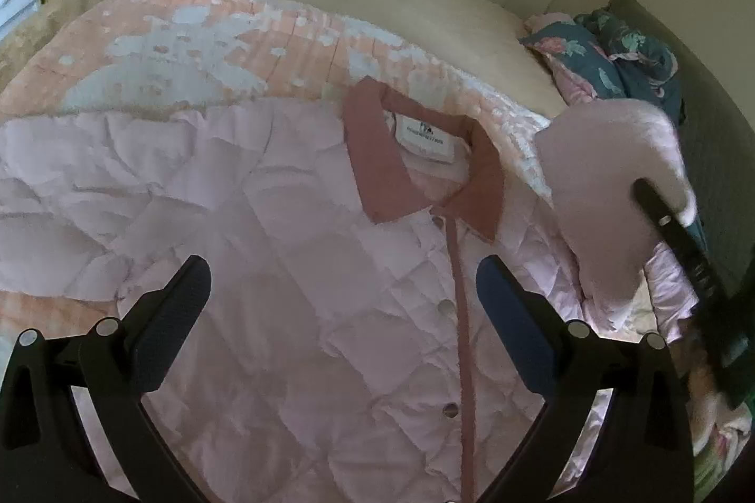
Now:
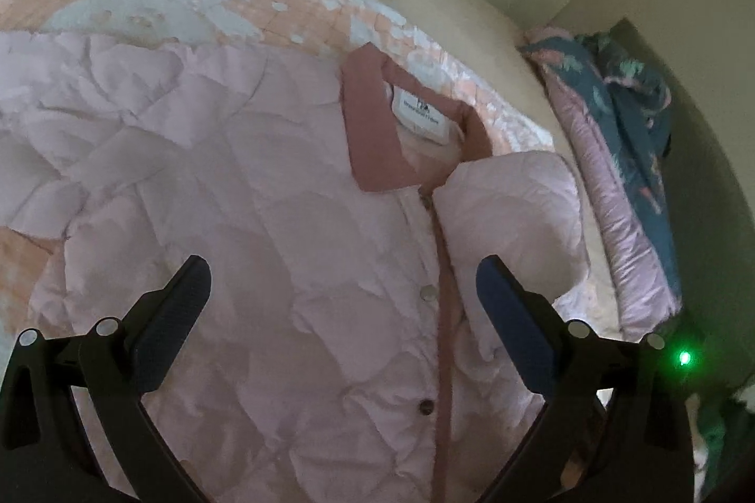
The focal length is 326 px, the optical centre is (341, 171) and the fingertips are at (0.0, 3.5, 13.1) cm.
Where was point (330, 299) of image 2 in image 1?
[353, 325]
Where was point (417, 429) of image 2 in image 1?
[444, 431]
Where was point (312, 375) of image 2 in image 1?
[342, 392]
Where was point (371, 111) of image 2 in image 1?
[375, 145]
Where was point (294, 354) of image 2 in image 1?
[324, 376]
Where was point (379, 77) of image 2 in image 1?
[380, 109]
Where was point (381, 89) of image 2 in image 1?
[383, 121]
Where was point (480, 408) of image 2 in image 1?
[504, 407]
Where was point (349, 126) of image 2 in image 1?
[356, 165]
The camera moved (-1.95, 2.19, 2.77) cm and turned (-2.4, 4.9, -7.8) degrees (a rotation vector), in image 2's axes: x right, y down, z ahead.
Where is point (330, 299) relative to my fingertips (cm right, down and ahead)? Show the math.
Match in image 1: (353, 325)
Lens distortion: small
Corrected for the turn = (353, 325) rotated by (2.4, -4.9, 7.8) degrees = (305, 307)
Disparity in x = 305 - 330 = -25 px
Pixels from centre = 305 - 341 = -36 px
Depth = (focal length × move right - pixels from centre × move ahead) / disparity = (326 × (-1.95) - (-36) × 2.77) / (-25) = (-635.7 - (-99.72)) / (-25) = -535.98 / (-25) = 21.4 cm
Right of the camera ≈ -0.7 cm
Down from the camera ≈ 8.9 cm
From the fingertips = (right, down, depth) - fingertips = (-0.7, 8.9, 21.4) - (0.0, 3.5, 13.1) = (-0.7, 5.4, 8.3) cm
Between the fingers? no
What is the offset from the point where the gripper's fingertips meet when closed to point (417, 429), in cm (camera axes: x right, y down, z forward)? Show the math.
Match in image 1: (444, 431)
Lens distortion: large, but it mostly cancels out here
Corrected for the turn = (444, 431) rotated by (2.4, -4.9, 7.8) degrees = (378, 414)
Disparity in x = 378 - 417 = -39 px
Pixels from centre = 378 - 341 = 37 px
Depth = (focal length × move right - pixels from centre × move ahead) / disparity = (326 × (-1.95) - 37 × 2.77) / (-39) = (-635.7 - 102.49) / (-39) = -738.19 / (-39) = 18.9 cm
Right of the camera ≈ 5.9 cm
Down from the camera ≈ 20.1 cm
From the fingertips = (right, down, depth) - fingertips = (5.9, 20.1, 18.9) - (0.0, 3.5, 13.1) = (5.9, 16.6, 5.8) cm
Between the fingers? no
